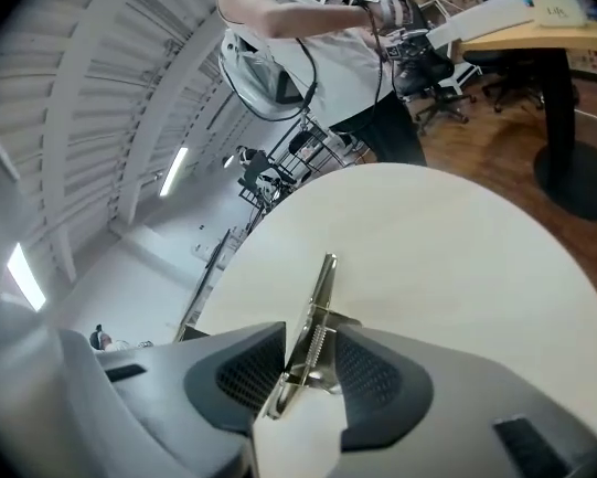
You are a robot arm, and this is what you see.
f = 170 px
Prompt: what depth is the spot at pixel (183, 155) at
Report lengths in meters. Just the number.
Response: 2.69

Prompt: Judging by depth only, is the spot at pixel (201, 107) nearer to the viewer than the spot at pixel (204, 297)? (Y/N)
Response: N

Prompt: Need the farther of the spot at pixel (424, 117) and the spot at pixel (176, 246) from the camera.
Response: spot at pixel (176, 246)

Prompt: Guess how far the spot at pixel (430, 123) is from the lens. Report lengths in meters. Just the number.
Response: 1.09

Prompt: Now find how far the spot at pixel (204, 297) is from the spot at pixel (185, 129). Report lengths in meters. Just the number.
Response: 3.87

